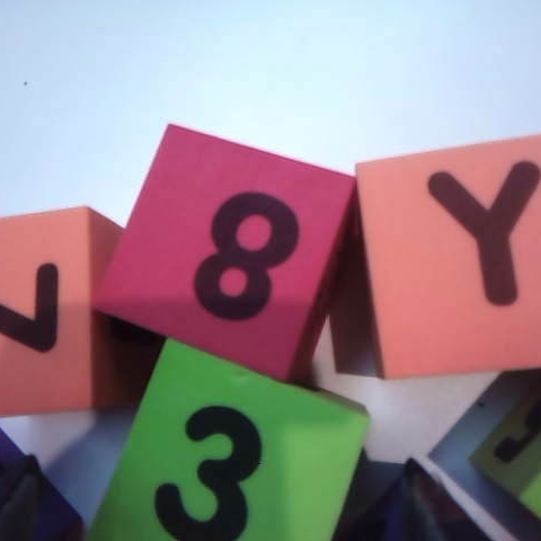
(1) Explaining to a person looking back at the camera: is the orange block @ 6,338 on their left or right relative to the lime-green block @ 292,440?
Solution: right
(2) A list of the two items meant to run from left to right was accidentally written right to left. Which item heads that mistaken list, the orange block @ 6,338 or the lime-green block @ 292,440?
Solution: the lime-green block
